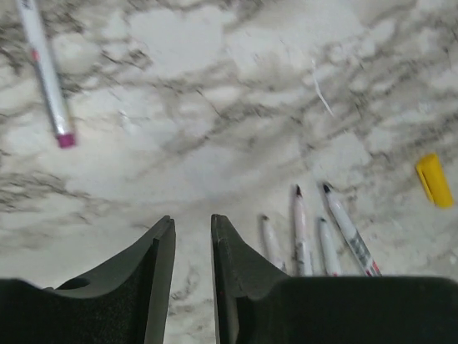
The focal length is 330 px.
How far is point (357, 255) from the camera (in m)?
0.230
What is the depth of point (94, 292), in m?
0.064
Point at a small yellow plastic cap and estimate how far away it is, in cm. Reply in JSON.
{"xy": [430, 172], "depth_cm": 23.0}
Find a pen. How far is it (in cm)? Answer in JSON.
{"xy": [27, 18], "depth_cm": 17.1}
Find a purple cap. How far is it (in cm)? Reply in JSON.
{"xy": [67, 141], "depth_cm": 18.4}
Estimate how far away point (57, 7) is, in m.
0.182
